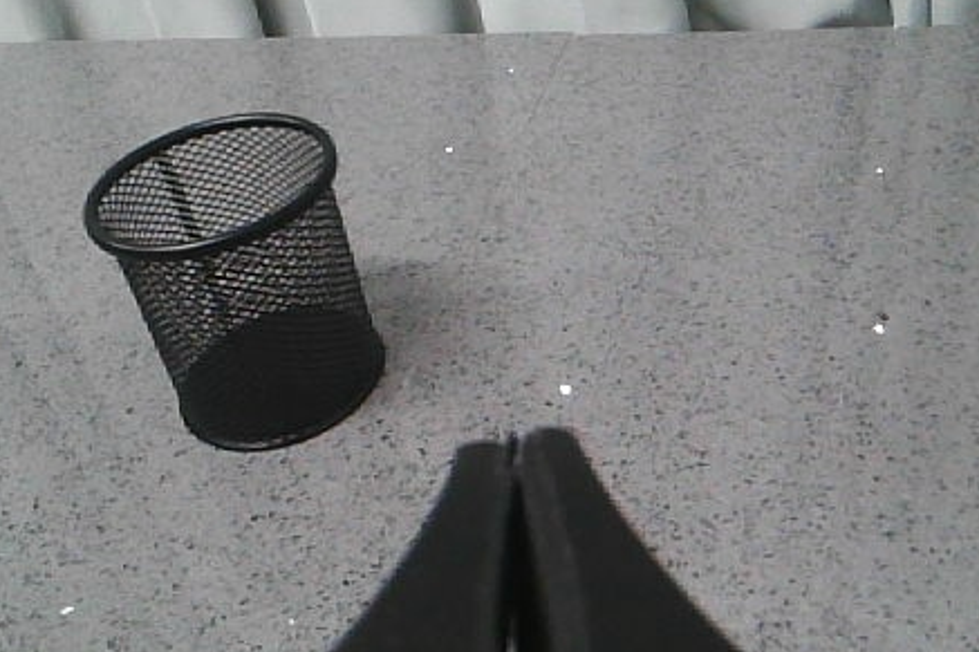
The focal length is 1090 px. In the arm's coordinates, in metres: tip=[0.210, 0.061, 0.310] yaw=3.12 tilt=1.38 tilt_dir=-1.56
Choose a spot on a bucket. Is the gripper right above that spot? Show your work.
Bucket: pixel (238, 278)
Where the gripper would land: below the image
Offset right in the image ≈ -0.111 m
Offset up in the image ≈ 0.218 m
Image right, in the arm's axes = (cos(yaw), sin(yaw)) = (cos(3.12), sin(3.12)) = (-1.000, 0.022)
Image up, in the arm's axes = (-sin(yaw), cos(yaw)) = (-0.022, -1.000)
Move = offset right × image right + offset up × image up = -0.111 × (-1.000, 0.022) + 0.218 × (-0.022, -1.000) = (0.106, -0.220) m
Target = tip + move = (0.210, 0.061) + (0.106, -0.220) = (0.316, -0.159) m
Distance to move = √(0.106² + (-0.220)²) = 0.244 m
Lined up (within 0.02 m)? 0.244 ≥ 0.02, so no
